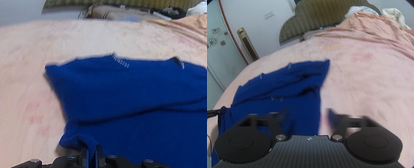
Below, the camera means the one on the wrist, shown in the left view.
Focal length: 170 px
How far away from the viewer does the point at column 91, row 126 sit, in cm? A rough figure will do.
21 cm
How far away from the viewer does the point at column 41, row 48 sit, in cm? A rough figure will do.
41 cm
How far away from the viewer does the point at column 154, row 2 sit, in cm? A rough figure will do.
157 cm
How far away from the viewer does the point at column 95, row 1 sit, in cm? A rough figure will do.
137 cm
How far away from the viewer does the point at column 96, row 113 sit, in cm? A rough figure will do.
22 cm
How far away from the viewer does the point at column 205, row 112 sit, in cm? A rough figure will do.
26 cm
